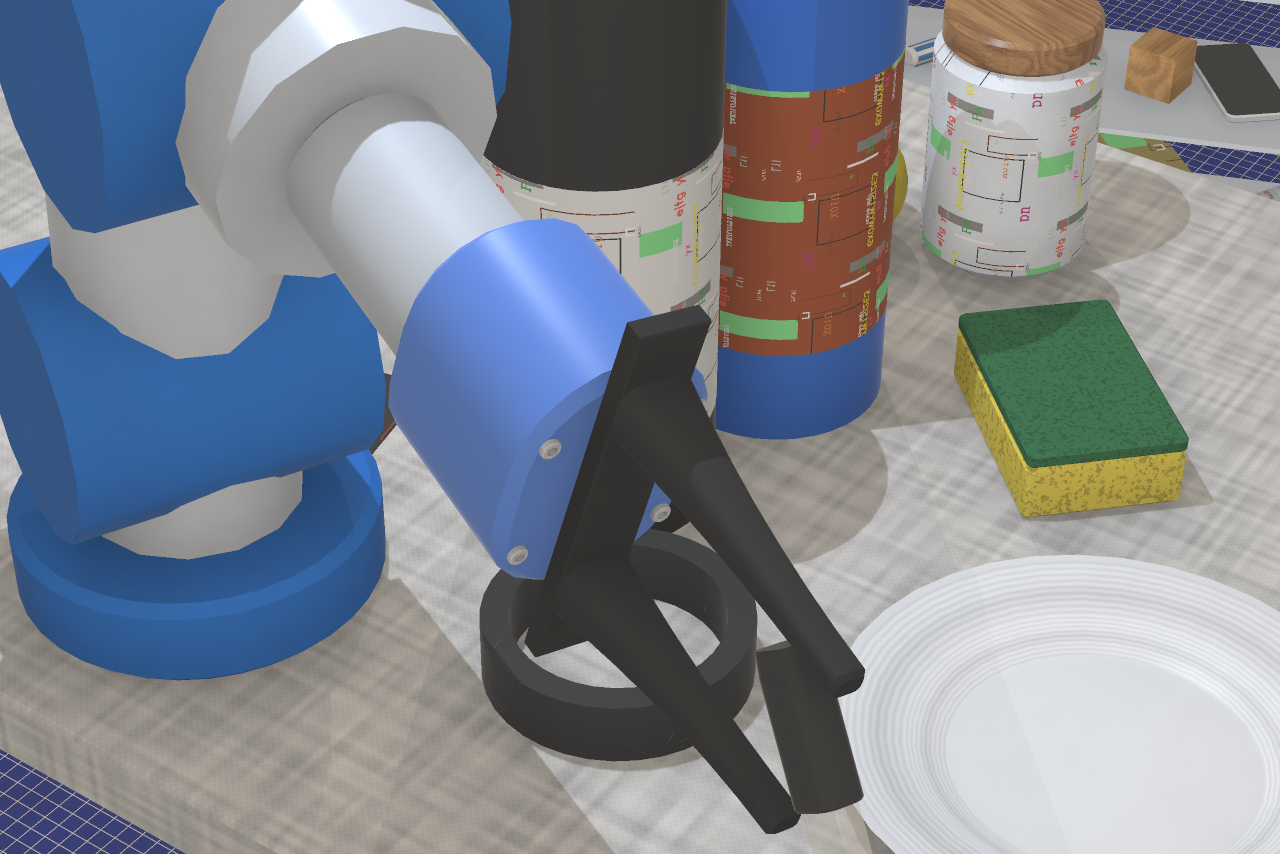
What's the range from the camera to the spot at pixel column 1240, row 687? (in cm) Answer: About 90.1 cm.
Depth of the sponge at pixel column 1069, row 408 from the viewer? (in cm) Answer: About 99.2 cm.
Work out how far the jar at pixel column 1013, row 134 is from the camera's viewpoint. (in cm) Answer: About 106.7 cm.
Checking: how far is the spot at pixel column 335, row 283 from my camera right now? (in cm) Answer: About 87.9 cm.
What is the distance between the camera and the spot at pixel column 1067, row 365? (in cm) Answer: About 101.4 cm.
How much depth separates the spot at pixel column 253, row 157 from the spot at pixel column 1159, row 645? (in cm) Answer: About 28.9 cm.
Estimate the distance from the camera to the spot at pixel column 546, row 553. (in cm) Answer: About 59.6 cm.
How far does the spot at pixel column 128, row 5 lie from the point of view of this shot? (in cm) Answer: About 62.4 cm.
